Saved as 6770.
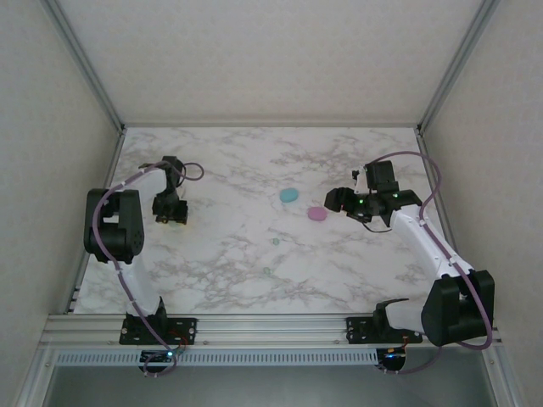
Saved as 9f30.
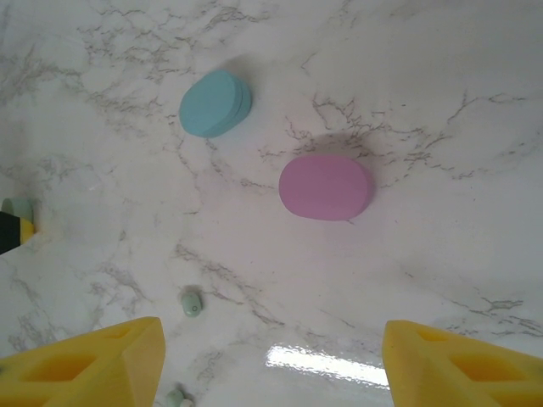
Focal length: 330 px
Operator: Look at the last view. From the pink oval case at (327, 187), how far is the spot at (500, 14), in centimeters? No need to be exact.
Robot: 13 centimeters.
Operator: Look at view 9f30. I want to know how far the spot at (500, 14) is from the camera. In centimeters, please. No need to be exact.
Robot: 18 centimeters.
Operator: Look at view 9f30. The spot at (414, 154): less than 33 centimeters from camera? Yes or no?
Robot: Yes.
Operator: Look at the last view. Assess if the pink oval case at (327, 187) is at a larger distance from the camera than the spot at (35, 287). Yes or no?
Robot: No.
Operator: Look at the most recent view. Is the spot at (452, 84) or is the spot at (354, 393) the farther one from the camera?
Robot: The spot at (354, 393).
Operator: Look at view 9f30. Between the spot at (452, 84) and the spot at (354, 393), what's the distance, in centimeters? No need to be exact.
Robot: 21 centimeters.
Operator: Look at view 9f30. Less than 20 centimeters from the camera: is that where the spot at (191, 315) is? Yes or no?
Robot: No.
